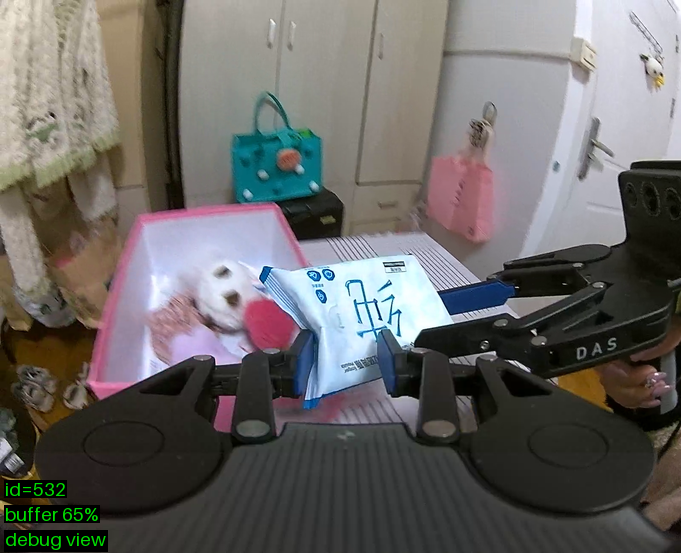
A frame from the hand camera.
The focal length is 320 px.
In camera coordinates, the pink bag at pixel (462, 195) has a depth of 1109 mm.
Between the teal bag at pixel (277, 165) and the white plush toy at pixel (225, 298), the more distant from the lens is the teal bag.
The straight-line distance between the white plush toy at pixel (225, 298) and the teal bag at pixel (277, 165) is 729 mm.
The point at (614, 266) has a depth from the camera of 145 mm.
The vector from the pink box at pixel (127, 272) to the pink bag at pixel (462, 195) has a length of 1091 mm.
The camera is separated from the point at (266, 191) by 1003 mm.
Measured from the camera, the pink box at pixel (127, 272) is 301 mm away.
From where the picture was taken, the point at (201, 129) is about 950 mm away.
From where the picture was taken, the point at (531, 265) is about 203 mm away.
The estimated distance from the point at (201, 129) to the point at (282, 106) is 295 mm.
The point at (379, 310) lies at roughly 178 mm from the camera.
